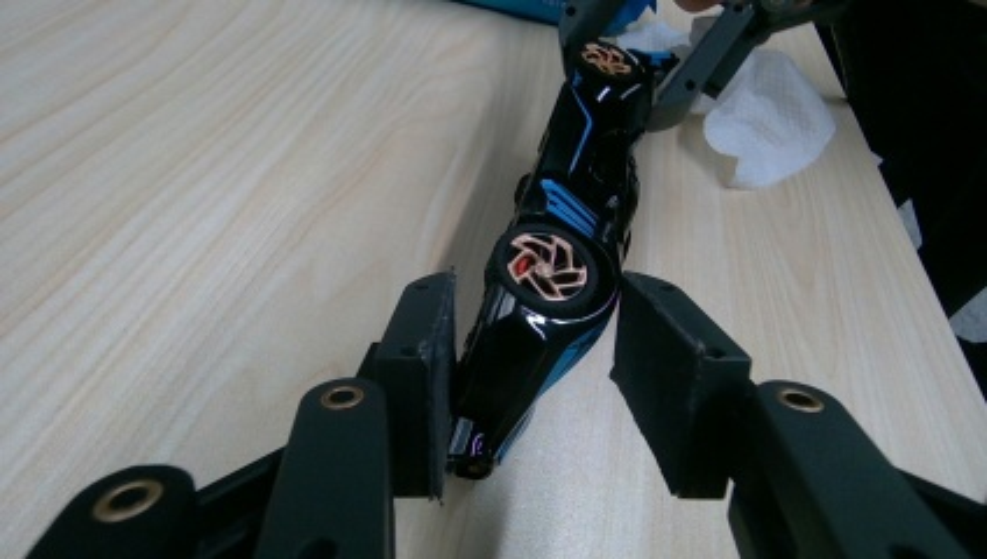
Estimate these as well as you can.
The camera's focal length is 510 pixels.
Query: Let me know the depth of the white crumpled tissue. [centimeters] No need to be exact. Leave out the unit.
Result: 27
